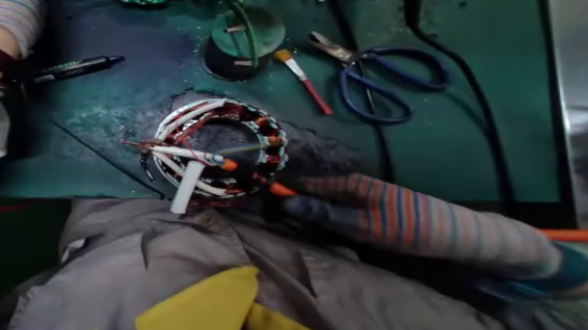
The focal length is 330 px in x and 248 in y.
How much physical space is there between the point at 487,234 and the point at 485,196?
169 mm

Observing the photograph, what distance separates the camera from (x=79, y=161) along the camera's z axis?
0.974 ft

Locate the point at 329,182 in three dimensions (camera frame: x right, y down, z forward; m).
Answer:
(0.023, 0.017, 0.298)

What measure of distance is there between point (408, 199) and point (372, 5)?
0.267m

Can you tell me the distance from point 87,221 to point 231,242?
25.5 centimetres

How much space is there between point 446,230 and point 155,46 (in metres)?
0.315

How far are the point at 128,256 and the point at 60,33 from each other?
31.2 cm

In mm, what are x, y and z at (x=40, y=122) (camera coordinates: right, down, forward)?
(-259, -56, 284)

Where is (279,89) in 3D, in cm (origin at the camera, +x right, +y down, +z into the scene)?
(-1.3, -10.3, 36.4)

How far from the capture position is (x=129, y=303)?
18.9 cm

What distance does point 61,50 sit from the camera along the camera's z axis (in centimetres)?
28.3

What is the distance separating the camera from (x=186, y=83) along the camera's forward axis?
1.088 ft

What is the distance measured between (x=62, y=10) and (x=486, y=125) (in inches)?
18.36

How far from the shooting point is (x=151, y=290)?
0.198 m

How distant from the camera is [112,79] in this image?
30.6 cm

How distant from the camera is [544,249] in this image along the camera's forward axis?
0.297 m

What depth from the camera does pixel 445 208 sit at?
0.967 ft

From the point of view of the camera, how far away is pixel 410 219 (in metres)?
0.284
